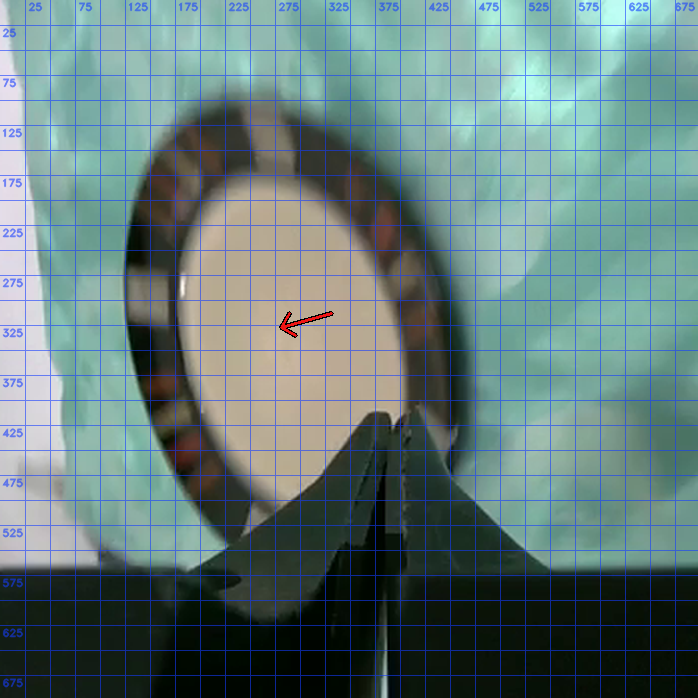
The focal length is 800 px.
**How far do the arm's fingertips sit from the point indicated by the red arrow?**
The straight-line distance between the gripper tips and the point indicated by the red arrow is 23.1 centimetres.

